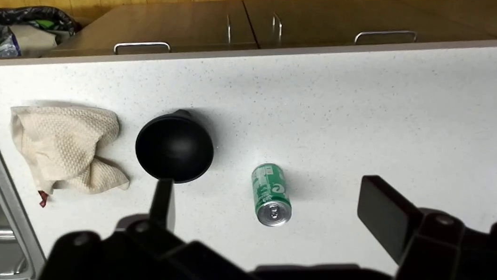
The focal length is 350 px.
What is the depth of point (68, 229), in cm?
71.7
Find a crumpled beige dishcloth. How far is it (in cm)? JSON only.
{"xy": [66, 146], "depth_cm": 54.0}
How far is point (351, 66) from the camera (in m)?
0.52
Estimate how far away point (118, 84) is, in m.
0.54
